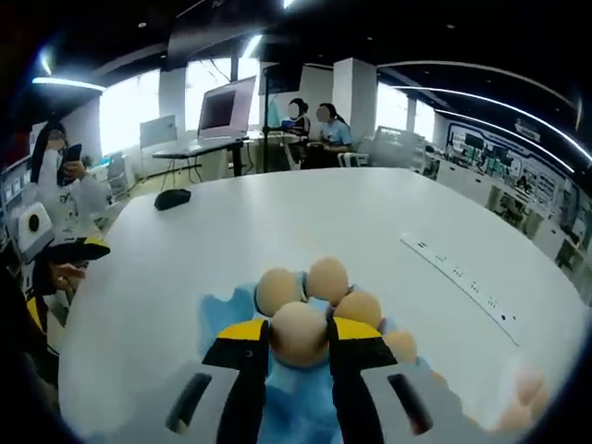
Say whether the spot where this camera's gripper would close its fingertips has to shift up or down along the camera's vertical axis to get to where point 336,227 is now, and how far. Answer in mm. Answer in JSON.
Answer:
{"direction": "up", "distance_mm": 59}

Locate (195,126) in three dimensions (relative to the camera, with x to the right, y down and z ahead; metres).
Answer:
(-2.251, -2.246, 3.404)

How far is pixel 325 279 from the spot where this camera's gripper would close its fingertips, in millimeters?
42

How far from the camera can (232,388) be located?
0.161 ft

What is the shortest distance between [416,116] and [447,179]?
467.0 cm

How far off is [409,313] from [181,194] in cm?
48.9

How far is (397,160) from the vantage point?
1624 millimetres

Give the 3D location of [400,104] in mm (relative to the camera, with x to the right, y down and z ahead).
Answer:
(3001, -3705, 4337)

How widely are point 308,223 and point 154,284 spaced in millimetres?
265

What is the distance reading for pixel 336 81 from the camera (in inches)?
134.69

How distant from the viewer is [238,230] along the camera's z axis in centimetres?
31.4

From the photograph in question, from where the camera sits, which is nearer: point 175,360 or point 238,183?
point 175,360

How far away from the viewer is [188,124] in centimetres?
331.5

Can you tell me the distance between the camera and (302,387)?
9.2cm

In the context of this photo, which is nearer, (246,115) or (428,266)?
(428,266)

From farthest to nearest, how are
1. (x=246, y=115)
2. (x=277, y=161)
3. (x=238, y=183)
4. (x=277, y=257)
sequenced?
(x=277, y=161) > (x=246, y=115) > (x=238, y=183) > (x=277, y=257)

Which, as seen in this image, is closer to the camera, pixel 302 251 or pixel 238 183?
pixel 302 251

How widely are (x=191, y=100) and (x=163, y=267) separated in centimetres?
454.6

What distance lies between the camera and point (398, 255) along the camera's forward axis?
0.888 ft

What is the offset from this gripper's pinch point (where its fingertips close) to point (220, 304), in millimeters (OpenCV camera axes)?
(-83, 15, 33)

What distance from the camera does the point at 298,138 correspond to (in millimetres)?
2063

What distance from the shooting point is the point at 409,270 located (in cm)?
24.1

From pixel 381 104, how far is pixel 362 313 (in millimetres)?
5713

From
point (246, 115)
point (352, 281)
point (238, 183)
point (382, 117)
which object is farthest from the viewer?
point (382, 117)

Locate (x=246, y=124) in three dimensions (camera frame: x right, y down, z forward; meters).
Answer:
(-0.182, -0.365, 0.595)

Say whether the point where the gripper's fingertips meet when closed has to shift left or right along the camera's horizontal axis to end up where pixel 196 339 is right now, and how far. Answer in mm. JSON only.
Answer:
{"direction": "left", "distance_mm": 110}

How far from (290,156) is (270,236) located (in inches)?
77.08
